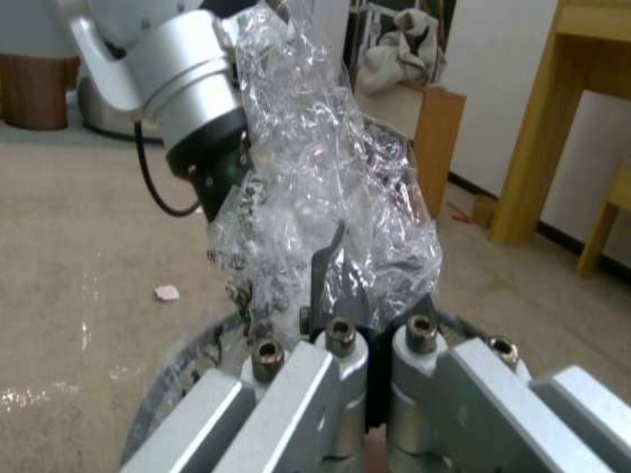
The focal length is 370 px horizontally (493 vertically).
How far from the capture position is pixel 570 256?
171.9 centimetres

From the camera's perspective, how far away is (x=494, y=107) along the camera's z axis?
2.135m

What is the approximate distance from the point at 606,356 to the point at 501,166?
1219 mm

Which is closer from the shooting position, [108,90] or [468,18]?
[108,90]

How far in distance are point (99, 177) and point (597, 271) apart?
83.85 inches

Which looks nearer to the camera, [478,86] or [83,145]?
[83,145]

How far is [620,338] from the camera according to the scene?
1151 millimetres

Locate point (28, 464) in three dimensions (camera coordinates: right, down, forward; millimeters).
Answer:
(-399, 238, 509)

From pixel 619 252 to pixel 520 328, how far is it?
0.963 m

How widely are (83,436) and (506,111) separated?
224.4 cm

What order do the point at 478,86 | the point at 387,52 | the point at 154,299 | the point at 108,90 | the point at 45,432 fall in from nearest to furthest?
the point at 108,90 → the point at 45,432 → the point at 154,299 → the point at 387,52 → the point at 478,86

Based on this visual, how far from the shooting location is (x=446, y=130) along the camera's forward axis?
1.543 metres

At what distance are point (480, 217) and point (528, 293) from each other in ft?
1.897

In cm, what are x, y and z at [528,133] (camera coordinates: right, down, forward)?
(91.5, -33.3, 154.2)

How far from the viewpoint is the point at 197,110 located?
0.273 metres

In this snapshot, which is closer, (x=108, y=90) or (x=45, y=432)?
(x=108, y=90)

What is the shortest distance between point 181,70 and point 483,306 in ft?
3.653

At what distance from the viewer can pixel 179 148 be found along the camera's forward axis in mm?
279

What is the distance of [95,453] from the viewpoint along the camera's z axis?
0.536m

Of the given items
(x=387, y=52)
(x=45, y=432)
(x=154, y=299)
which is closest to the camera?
(x=45, y=432)

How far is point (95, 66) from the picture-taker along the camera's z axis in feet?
0.867

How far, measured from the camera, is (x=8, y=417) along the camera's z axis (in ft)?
1.832

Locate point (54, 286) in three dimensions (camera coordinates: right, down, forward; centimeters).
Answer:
(-59.1, 8.5, 83.0)
